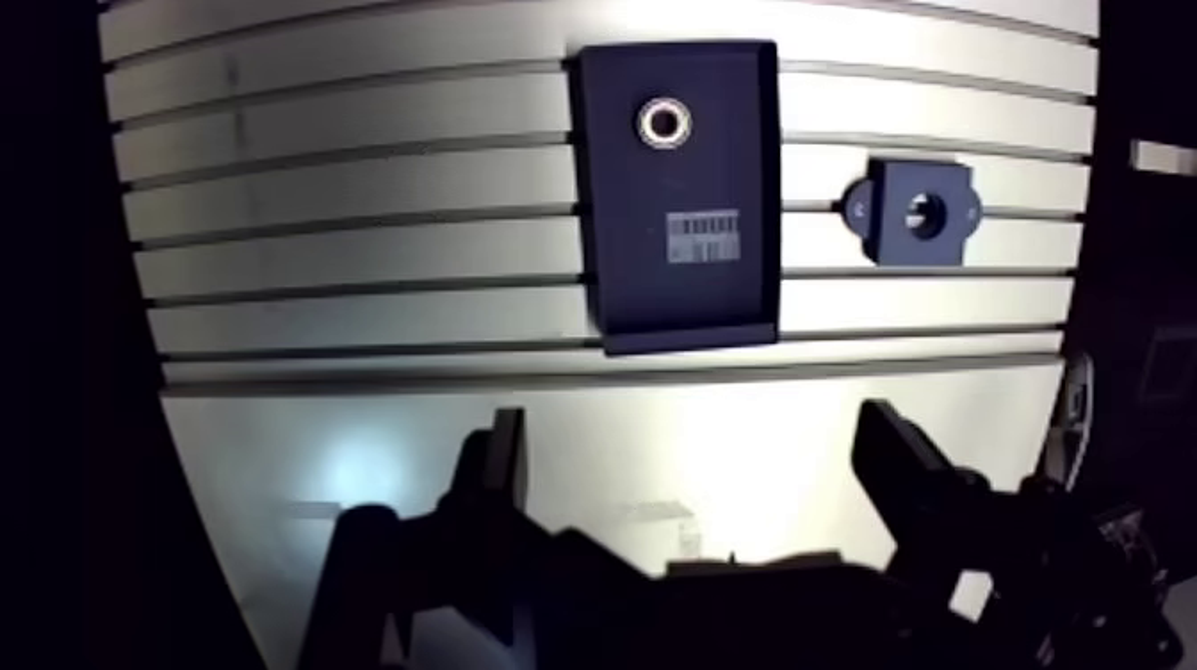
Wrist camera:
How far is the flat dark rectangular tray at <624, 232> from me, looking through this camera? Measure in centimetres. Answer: 46.4 cm or so.
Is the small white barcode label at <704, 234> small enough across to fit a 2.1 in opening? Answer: Yes
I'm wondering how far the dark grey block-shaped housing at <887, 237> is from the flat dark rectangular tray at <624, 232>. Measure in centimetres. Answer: Straight line: 18.8 cm.
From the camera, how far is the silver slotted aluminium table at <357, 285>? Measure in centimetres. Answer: Roughly 49.1 cm.
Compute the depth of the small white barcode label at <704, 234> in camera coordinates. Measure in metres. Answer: Approximately 0.463 m.
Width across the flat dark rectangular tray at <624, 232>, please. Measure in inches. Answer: 5.3 in wide.
